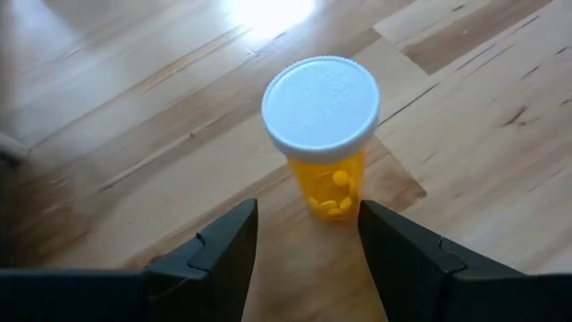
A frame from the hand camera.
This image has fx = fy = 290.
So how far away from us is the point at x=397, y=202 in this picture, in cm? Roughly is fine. ~11 cm
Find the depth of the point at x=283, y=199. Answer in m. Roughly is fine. ~0.12 m
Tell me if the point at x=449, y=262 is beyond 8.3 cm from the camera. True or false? false
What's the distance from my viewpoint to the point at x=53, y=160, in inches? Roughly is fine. ~6 in
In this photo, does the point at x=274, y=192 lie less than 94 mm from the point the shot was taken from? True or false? false
